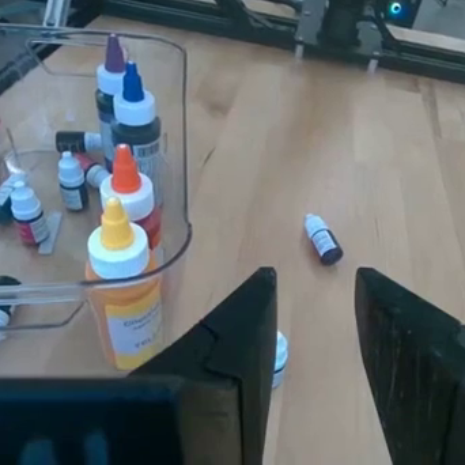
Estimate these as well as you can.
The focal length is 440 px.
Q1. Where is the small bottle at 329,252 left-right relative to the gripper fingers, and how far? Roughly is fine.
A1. Estimate: 26 mm to the right.

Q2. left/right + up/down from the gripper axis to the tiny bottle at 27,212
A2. Move 180 mm to the left and 44 mm down.

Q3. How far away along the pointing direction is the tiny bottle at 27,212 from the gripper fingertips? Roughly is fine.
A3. 181 mm or so.

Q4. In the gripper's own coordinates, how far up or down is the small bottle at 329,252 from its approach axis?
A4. Go 85 mm down.

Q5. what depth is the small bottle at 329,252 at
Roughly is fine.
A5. I'd estimate 335 mm.

